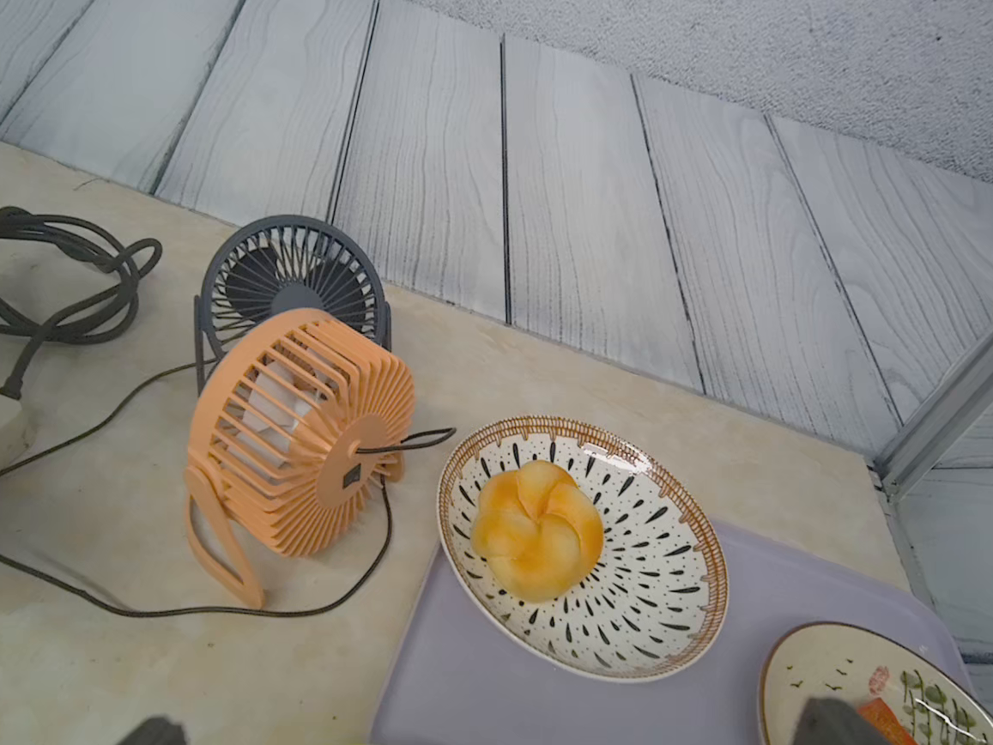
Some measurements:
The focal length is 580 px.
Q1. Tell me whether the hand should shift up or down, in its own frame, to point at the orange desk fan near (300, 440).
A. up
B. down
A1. B.

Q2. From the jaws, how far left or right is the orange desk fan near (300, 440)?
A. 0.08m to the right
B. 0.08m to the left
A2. B.

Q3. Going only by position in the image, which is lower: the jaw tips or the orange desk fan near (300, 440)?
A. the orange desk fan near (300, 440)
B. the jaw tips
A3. B.

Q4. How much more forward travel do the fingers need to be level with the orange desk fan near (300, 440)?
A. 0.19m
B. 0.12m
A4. A.

